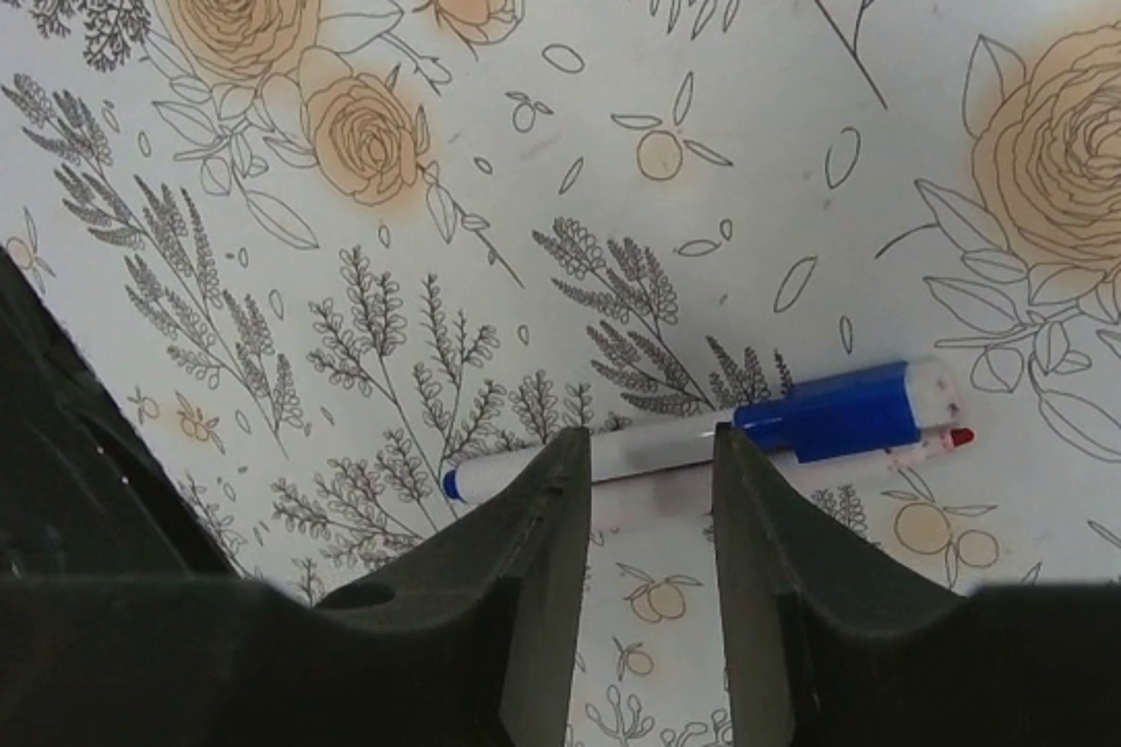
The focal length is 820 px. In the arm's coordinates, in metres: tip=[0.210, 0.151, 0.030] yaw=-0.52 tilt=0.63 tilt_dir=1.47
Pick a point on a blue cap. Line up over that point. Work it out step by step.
Blue cap: pixel (834, 412)
Where the gripper would land: (679, 405)
Error right in the picture ≈ 0.032 m
Error up in the picture ≈ 0.007 m
Picture right, in the arm's axes = (cos(yaw), sin(yaw)) = (cos(-0.52), sin(-0.52)) = (0.868, -0.497)
Picture up, in the arm's axes = (-sin(yaw), cos(yaw)) = (0.497, 0.868)
Move = error right × picture right + error up × picture up = 0.032 × (0.868, -0.497) + 0.007 × (0.497, 0.868) = (0.031, -0.010) m
New position = tip + move = (0.210, 0.151) + (0.031, -0.010) = (0.241, 0.141) m
Distance to move = √(0.031² + (-0.010)²) = 0.033 m
Already lined up (within 0.02 m)? 0.033 ≥ 0.02, so no
